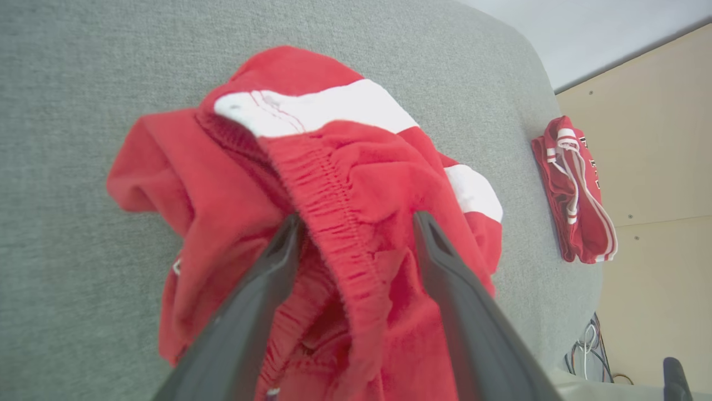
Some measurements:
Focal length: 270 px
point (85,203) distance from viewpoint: 10.0 cm
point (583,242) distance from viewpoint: 31.1 cm
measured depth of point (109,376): 9.6 cm
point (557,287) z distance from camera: 31.2 cm
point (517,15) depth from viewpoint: 57.1 cm
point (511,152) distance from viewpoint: 29.6 cm
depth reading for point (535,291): 28.0 cm
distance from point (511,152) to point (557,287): 16.9 cm
